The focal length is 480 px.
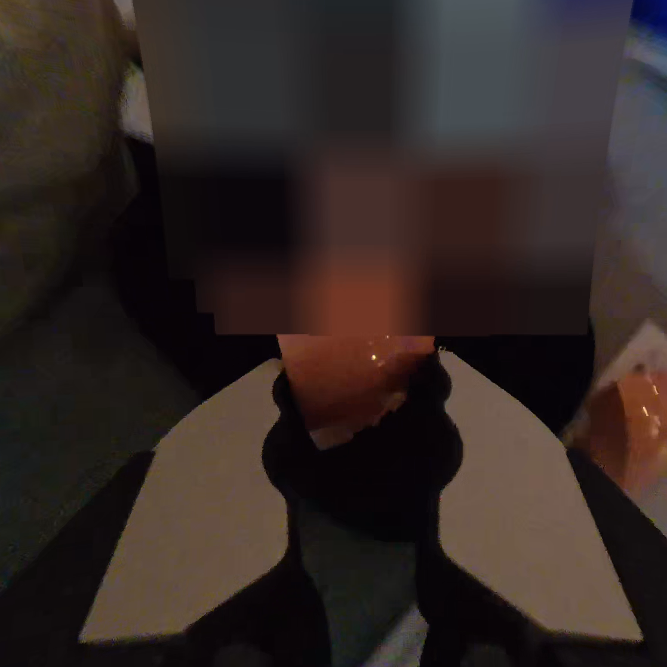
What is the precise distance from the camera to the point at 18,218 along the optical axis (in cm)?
19.0

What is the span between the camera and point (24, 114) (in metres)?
0.176

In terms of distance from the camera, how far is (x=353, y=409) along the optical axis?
126 mm

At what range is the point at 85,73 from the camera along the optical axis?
0.193 meters

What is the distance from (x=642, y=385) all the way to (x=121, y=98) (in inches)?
8.81

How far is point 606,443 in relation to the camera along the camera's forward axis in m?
0.142

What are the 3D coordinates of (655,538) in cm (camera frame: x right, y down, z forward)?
(5.1, 3.2, 6.7)

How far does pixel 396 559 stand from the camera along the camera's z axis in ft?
0.498

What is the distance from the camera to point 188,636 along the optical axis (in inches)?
2.29

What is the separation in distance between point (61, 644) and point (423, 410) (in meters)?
0.120

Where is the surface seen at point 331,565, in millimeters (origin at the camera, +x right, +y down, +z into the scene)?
(0, 80, 154)

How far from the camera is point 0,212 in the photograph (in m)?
0.182

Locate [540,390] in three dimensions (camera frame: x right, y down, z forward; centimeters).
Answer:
(7.3, 2.1, 16.0)

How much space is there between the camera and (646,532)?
6.8cm
